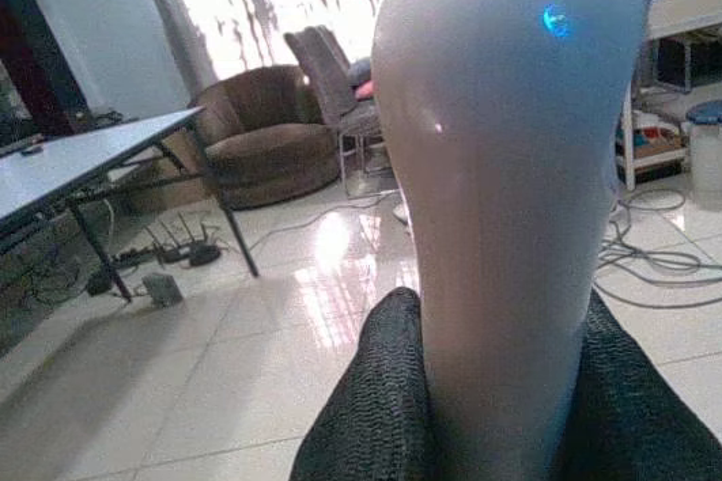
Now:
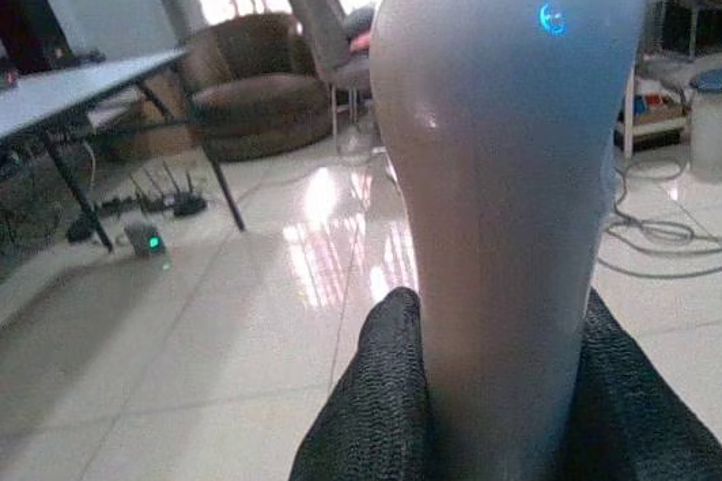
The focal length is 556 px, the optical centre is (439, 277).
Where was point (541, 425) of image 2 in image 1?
on the gripper
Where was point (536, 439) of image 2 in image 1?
on the gripper
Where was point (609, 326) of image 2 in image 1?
on the gripper
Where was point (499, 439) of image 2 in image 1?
on the gripper
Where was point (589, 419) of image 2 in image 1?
on the gripper
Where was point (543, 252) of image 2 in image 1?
on the gripper
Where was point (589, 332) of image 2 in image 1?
on the gripper
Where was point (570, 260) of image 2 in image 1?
on the gripper
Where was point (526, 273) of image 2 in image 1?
on the gripper
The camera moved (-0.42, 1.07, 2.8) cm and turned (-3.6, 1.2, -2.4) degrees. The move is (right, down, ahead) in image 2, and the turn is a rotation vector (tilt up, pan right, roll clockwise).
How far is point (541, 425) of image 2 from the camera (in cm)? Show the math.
Same point in image 1: it moves with the camera, so can't triangulate
Estimated depth ≈ 6.7 cm
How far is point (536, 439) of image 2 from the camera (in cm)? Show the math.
Same point in image 1: it moves with the camera, so can't triangulate
Estimated depth ≈ 6.8 cm
